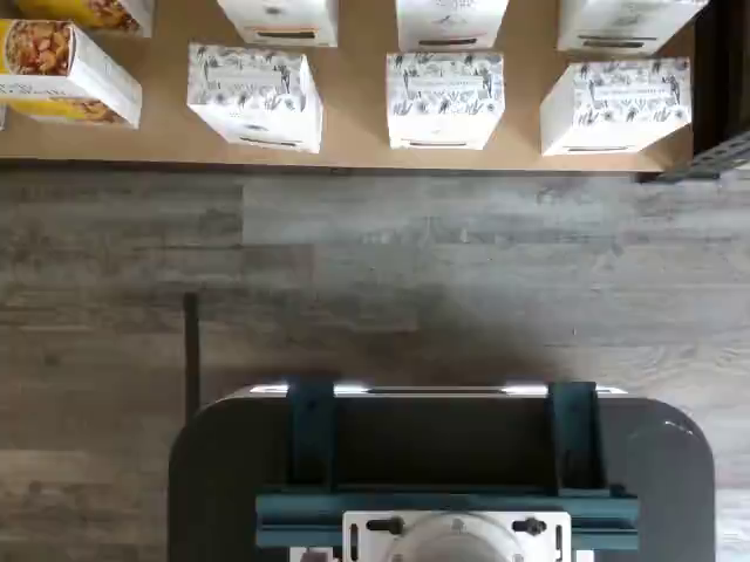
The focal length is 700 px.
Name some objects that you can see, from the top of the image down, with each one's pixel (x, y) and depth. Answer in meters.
yellow food box: [50, 70]; 0.725 m
white floral box: [256, 97]; 0.735 m
white floral box: [435, 100]; 0.734 m
white floral box: [614, 107]; 0.724 m

